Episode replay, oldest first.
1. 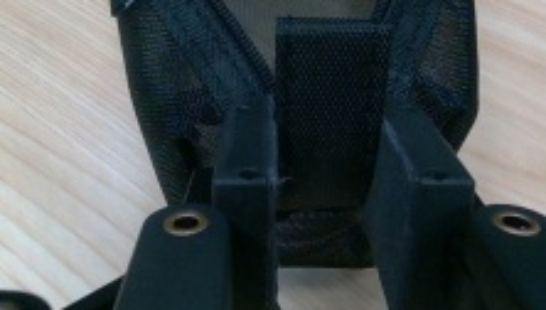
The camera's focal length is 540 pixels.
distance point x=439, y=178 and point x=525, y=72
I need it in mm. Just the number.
161
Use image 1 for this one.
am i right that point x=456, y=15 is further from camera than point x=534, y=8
no
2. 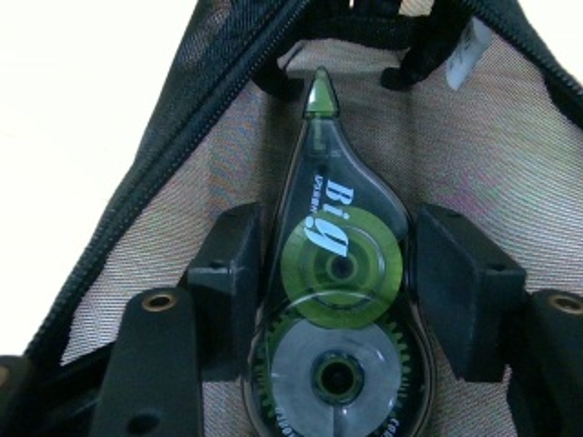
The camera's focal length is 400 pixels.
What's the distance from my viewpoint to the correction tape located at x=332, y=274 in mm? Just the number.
91
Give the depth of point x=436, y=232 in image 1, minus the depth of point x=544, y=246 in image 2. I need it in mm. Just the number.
-55
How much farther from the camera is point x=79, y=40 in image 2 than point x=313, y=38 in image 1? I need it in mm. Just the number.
77
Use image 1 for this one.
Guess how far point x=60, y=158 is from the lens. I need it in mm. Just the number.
177
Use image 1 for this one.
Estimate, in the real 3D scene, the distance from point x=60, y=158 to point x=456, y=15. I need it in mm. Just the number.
131
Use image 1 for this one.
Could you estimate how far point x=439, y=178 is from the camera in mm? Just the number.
76
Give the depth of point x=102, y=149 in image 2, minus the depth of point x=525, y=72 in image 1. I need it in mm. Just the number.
-63
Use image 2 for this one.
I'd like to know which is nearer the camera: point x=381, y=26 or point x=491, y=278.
point x=491, y=278
